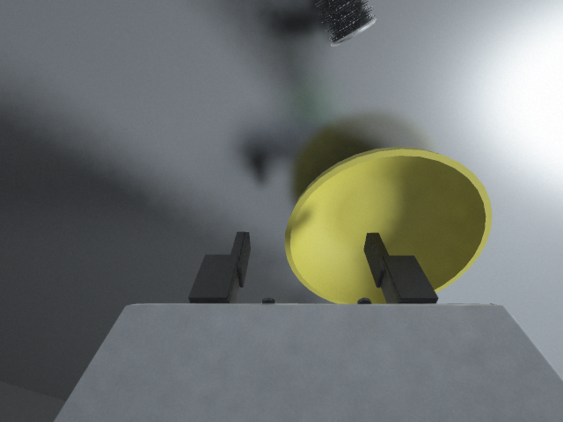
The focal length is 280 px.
1. Need to know the nearer one: the spot at pixel (532,4) or the bowl located at (394,207).
spot at pixel (532,4)
2. Need to know the nearer one: the spot at pixel (462,33) or the spot at pixel (231,181).
spot at pixel (462,33)
3. Need to know the nearer one: the spot at pixel (330,94) or the spot at pixel (58,261).
spot at pixel (330,94)
